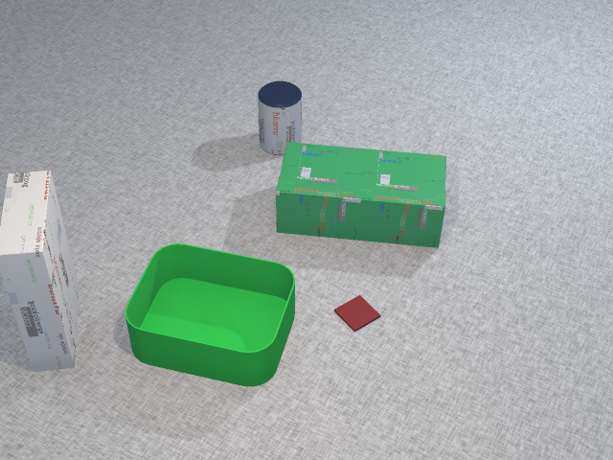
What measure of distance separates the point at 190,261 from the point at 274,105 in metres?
0.32

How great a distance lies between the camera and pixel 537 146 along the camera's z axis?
1583mm

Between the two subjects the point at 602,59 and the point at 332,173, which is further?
the point at 602,59

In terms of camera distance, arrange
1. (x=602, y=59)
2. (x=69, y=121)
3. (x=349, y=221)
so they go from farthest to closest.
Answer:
(x=602, y=59) > (x=69, y=121) > (x=349, y=221)

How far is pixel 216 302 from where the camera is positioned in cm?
130.9

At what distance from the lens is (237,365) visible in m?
1.18

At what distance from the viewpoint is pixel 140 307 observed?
1.26 m

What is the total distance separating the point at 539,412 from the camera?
1.19 metres

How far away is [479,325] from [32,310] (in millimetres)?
619

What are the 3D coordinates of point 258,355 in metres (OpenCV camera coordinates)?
(-0.063, 0.163, 1.161)

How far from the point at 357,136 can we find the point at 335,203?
0.27 m

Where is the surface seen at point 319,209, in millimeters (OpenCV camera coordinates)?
(20, -32, 1372)

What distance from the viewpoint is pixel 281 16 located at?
188.1 cm

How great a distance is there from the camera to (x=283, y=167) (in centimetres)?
139.8

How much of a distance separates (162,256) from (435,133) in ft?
1.90

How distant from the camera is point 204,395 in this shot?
1.20 meters

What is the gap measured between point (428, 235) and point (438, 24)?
2.158 feet

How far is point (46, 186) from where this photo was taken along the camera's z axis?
114.6cm

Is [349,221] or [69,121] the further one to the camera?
[69,121]

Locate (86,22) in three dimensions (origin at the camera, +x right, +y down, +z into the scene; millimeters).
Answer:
(-459, -433, 1856)

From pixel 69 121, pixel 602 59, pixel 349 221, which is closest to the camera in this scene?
pixel 349 221

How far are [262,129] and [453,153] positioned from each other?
33.5 cm
